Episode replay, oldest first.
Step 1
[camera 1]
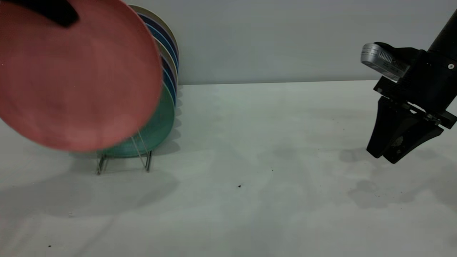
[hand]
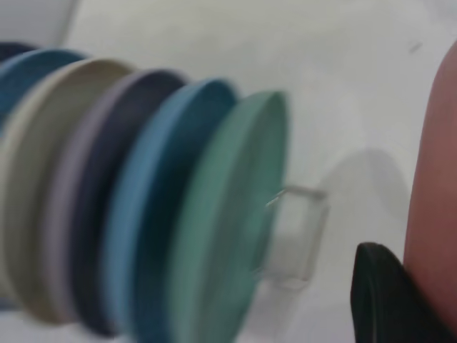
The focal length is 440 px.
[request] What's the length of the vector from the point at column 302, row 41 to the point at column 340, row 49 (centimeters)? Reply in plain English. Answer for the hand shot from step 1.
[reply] In the real scene, the point at column 302, row 41 and the point at column 340, row 49 are separated by 3 cm, point to point.
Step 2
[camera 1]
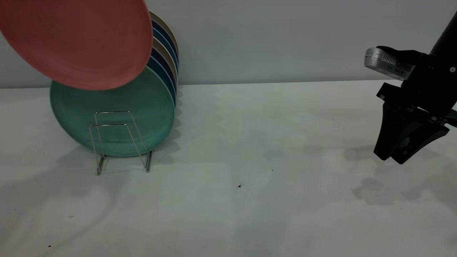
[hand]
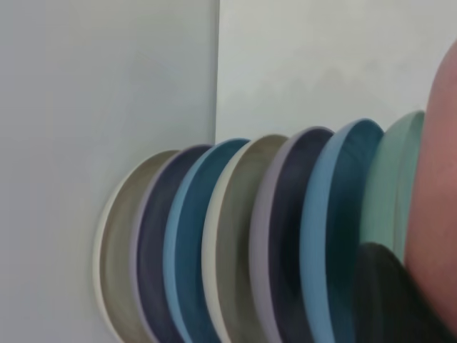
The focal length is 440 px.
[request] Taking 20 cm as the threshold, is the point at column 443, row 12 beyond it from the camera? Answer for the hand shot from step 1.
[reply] Yes
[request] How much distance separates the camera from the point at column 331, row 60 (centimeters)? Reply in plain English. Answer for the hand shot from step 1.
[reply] The point at column 331, row 60 is at a depth of 33 cm.
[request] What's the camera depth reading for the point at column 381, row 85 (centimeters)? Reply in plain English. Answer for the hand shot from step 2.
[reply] The camera sees the point at column 381, row 85 at a depth of 39 cm.
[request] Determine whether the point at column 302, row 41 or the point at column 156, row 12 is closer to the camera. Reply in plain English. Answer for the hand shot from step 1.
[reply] Comparing how far the point at column 302, row 41 and the point at column 156, row 12 are from the camera, the nearer is the point at column 302, row 41.
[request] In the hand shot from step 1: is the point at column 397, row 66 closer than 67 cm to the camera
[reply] Yes
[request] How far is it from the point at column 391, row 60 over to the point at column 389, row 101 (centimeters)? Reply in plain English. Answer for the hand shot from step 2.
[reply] Going straight from the point at column 391, row 60 to the point at column 389, row 101 covers 4 cm.
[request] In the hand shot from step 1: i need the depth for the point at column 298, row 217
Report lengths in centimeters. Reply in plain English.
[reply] The point at column 298, row 217 lies at roughly 33 cm from the camera.
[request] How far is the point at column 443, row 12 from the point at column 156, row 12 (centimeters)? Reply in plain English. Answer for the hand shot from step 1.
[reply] The 3D distance between the point at column 443, row 12 and the point at column 156, row 12 comes to 24 cm.
